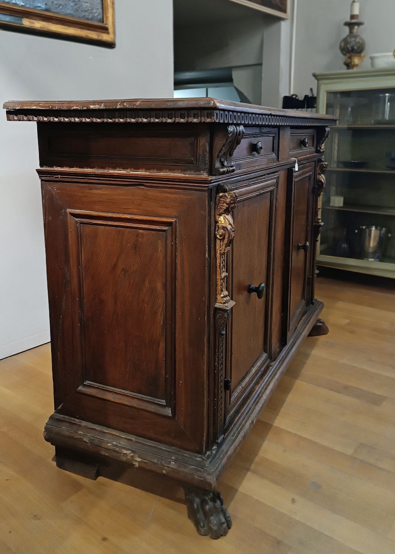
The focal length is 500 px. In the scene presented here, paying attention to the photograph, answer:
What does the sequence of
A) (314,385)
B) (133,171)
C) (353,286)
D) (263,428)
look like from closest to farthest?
(133,171)
(263,428)
(314,385)
(353,286)

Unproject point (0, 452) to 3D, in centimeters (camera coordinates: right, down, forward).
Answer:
(-65, 58, 166)

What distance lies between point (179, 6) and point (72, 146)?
3.07 m

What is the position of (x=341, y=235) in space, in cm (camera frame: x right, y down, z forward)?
(107, -31, 372)

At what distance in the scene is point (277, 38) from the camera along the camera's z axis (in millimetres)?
4022

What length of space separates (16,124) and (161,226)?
1.32 m

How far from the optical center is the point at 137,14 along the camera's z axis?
263 centimetres

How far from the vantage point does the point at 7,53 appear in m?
2.14

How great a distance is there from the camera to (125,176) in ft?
4.22

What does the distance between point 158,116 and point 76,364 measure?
77 centimetres

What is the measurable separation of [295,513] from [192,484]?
1.06 feet

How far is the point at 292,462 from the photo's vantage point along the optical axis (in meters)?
1.63

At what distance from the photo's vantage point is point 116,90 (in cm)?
261

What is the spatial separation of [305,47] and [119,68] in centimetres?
206

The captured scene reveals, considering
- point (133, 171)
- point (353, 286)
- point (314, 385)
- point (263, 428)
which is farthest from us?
point (353, 286)

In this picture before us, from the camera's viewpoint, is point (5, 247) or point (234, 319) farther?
point (5, 247)

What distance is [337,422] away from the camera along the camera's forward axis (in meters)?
1.87

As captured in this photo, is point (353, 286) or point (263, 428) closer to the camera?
point (263, 428)

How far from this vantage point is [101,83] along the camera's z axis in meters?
2.53

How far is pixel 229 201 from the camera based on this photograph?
47.6 inches

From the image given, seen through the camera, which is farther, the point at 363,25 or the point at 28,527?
the point at 363,25

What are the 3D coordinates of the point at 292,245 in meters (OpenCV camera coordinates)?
(0.38, -0.12, 2.02)

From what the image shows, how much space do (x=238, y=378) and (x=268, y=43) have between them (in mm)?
3368
